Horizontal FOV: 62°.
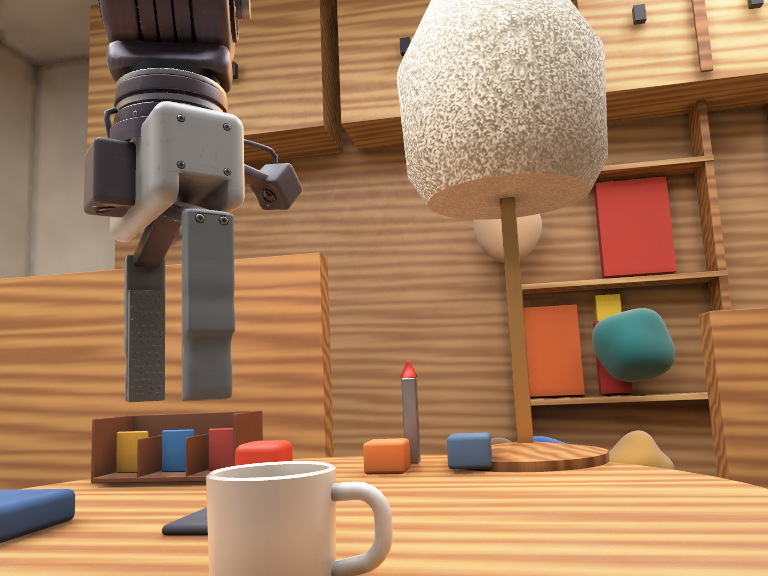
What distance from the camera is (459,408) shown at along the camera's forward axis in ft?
8.35

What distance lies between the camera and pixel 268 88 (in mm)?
2561

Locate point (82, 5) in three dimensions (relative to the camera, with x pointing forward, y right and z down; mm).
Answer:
(2909, -1361, -1275)

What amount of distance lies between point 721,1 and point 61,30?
9.426 ft

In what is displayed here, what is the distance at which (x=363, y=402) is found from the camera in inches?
103.16

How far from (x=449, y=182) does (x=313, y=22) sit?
1.87 metres

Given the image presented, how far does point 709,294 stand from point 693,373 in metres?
0.30

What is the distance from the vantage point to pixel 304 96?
252.7cm

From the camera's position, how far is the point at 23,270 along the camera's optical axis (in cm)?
321.2

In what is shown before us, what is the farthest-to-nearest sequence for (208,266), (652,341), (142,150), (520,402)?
(652,341)
(520,402)
(142,150)
(208,266)

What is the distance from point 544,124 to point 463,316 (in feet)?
5.67

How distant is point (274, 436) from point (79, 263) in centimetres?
205.2

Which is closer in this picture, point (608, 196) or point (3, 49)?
point (608, 196)

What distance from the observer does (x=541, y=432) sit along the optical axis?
2.48 m

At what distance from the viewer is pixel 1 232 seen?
121.54 inches

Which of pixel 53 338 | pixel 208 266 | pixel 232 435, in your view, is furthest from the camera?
pixel 53 338

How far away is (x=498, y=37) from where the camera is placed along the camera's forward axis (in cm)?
91.3

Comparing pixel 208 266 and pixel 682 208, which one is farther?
pixel 682 208

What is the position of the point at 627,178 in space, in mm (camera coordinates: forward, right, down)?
(2537, 959, -431)

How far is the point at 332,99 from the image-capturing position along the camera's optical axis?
2.67 metres

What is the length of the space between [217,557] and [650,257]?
2.35m

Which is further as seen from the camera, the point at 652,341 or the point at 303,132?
the point at 303,132

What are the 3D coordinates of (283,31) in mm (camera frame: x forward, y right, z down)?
(2584, -403, -1028)
